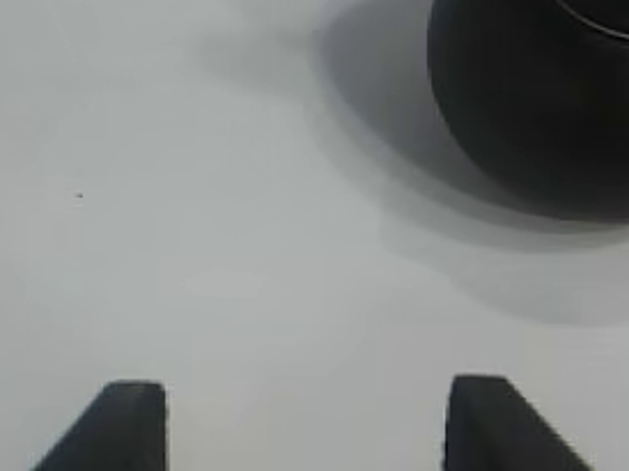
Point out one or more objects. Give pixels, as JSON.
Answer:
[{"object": "kettle", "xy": [625, 40]}]

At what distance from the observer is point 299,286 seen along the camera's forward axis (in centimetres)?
38.5

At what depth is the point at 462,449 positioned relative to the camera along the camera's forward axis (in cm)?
10.9

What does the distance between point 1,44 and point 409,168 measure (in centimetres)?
17.0

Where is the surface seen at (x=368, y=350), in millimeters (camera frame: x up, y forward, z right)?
(-37, 373, 18)

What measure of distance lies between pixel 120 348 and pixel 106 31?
0.139 m

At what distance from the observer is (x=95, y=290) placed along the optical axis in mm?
385

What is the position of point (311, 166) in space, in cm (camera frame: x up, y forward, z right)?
(2.5, 41.0, -0.1)

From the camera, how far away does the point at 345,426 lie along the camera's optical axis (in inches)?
14.17

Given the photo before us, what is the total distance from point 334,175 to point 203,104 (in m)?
0.059

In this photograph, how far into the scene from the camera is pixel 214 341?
37.5cm

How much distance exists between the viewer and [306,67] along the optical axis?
0.434m

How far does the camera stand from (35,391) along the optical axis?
0.367m

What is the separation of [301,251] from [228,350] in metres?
0.044

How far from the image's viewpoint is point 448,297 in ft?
1.253
